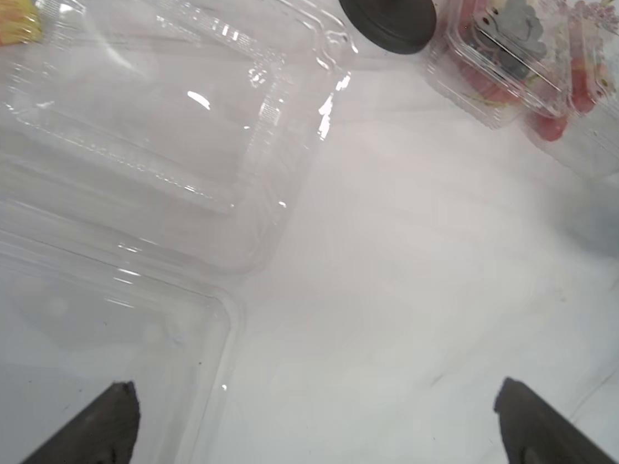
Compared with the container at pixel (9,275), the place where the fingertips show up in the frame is lower.
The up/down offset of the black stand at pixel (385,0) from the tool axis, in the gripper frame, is 3.2 inches up.
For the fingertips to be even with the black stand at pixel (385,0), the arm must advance 13.1 inches.
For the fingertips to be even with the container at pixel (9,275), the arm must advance 3.2 inches.
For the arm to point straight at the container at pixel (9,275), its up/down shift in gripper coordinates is 1.0 inches down.
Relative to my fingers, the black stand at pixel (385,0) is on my right.
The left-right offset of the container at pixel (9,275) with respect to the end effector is 5.9 inches to the left.
